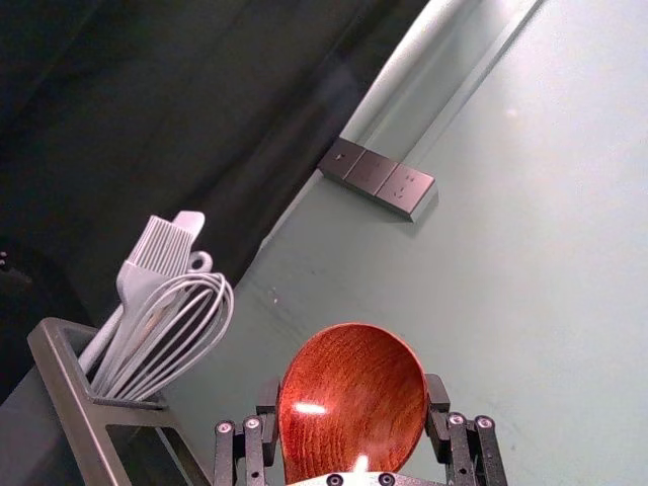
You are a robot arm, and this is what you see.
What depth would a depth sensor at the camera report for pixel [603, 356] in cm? 57.2 cm.
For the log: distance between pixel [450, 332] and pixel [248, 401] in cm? 41.4 cm.
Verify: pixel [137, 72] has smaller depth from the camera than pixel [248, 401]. Yes.
